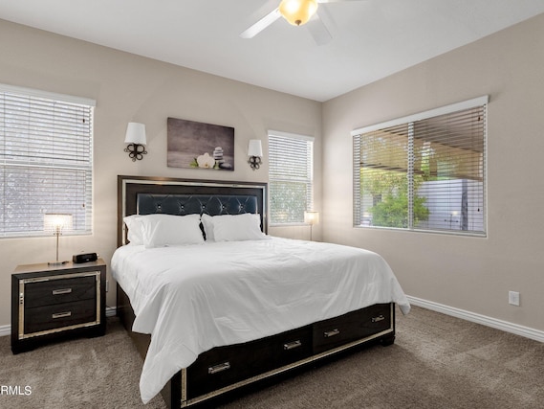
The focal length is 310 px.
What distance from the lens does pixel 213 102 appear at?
13.7ft

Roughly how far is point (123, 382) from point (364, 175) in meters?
3.82

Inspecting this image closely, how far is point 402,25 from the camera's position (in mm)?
3028

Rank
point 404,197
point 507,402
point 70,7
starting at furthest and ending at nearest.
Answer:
point 404,197, point 70,7, point 507,402

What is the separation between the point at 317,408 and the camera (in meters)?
1.86

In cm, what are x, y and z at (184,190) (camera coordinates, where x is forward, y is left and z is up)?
(384, 108, 18)

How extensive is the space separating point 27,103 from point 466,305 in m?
4.97

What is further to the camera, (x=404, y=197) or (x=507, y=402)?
(x=404, y=197)

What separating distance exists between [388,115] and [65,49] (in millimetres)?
3870

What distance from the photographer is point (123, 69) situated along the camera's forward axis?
11.6 feet

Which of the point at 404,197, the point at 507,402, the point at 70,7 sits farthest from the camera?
the point at 404,197

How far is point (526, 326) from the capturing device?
2.96 metres

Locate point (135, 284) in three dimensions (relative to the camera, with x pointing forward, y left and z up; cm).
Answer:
(226, 99, -58)

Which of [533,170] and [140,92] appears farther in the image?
[140,92]

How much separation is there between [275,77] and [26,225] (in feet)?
11.0

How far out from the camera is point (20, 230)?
3008mm

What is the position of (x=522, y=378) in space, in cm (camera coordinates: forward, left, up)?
(221, -175, -122)

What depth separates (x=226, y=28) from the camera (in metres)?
3.07

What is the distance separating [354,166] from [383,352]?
2814 mm

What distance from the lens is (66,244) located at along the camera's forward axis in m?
3.21

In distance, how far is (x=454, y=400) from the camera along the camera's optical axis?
1949 millimetres

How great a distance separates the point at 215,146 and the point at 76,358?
2733mm

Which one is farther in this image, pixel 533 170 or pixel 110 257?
pixel 110 257
